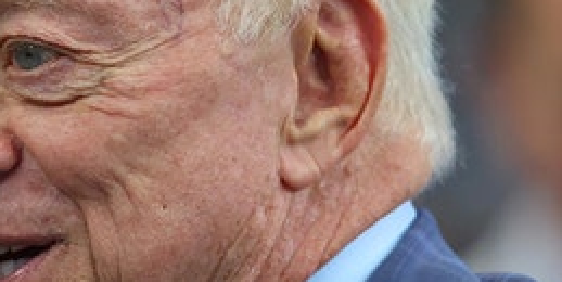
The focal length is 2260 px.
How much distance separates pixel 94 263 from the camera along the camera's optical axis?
2.76 meters

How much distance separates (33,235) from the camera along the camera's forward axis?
109 inches

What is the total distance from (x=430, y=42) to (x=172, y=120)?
513 millimetres

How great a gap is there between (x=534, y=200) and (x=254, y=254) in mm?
3444

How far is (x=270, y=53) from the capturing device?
2.82 m

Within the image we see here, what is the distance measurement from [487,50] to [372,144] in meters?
3.33

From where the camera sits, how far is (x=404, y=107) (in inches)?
119

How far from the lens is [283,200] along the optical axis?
2.85m

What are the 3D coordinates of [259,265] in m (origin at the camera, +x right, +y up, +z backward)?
(-0.03, -0.16, -2.82)

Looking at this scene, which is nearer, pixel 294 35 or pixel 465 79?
pixel 294 35

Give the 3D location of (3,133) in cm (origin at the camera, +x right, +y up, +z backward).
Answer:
(-34, 1, -275)

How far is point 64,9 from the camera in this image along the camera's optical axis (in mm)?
2735

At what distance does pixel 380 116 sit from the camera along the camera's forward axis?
2.97 metres

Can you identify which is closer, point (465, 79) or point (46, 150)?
point (46, 150)

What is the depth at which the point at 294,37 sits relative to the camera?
2845 millimetres

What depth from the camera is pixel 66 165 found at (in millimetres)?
2736

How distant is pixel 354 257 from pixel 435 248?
0.11 meters

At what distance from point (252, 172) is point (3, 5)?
37 centimetres

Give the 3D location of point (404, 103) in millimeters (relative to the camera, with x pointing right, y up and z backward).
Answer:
(164, 50, -3012)

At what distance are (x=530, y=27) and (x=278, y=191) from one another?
10.5ft

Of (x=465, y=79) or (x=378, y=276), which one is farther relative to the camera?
(x=465, y=79)
